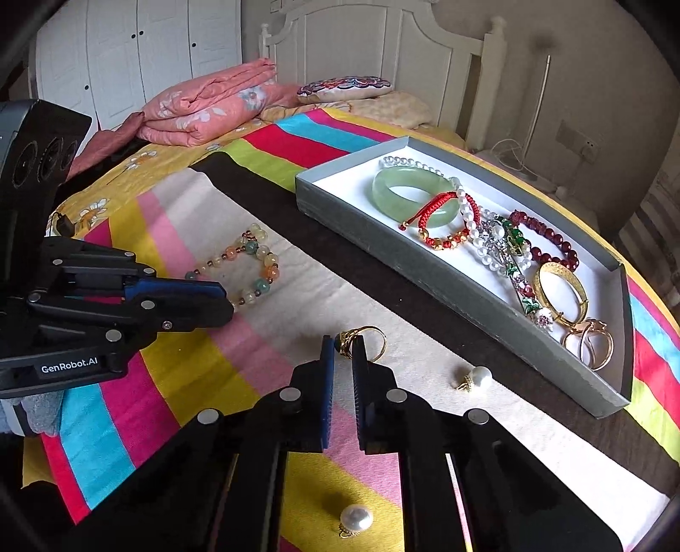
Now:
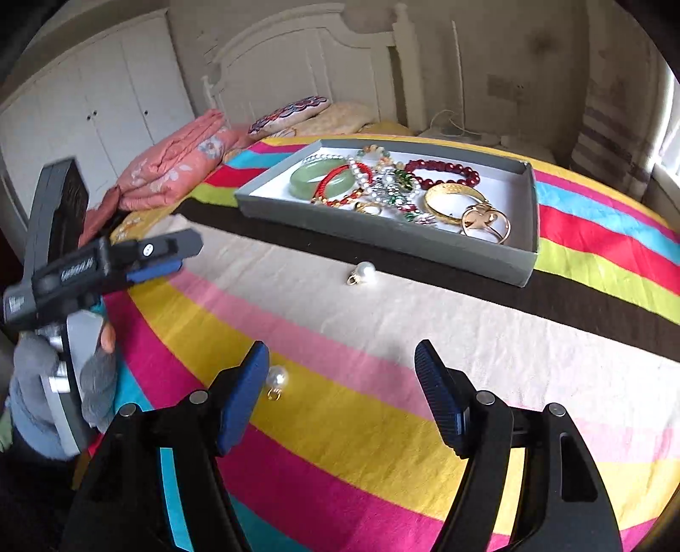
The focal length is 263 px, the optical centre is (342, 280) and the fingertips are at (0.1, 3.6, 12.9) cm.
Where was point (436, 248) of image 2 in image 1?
[545, 357]
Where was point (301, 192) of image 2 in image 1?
[389, 207]
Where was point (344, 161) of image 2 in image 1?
[446, 183]
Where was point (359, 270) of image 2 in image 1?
[477, 375]
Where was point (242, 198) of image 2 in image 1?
[305, 186]
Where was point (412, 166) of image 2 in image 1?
[517, 219]
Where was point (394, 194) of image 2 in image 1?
[509, 261]
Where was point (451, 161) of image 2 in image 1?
[552, 227]
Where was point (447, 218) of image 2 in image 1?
[557, 315]
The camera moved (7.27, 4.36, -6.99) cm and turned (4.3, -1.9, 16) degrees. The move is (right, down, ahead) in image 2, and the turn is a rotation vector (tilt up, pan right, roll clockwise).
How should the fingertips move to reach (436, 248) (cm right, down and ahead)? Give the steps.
Same point in image 1: (545, 357)
Lens distortion: too large to triangulate
Depth: about 17.0 cm
Right of the camera: about 6.5 cm
Down from the camera: about -2.2 cm
Offset = (right, down, depth) - fingertips = (6.5, -2.2, 17.0) - (0.1, 3.6, 12.9) = (6.4, -5.8, 4.1) cm
Is that point where the fingertips would close? no
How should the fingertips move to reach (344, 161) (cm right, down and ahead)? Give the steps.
Same point in image 1: (446, 183)
Lens distortion: too large to triangulate
Depth: about 29.3 cm
Right of the camera: about 0.2 cm
Down from the camera: about -14.3 cm
Offset = (right, down, depth) - fingertips = (0.2, -14.3, 29.3) - (0.1, 3.6, 12.9) = (0.1, -17.9, 16.4) cm
Is that point where the fingertips would close? no
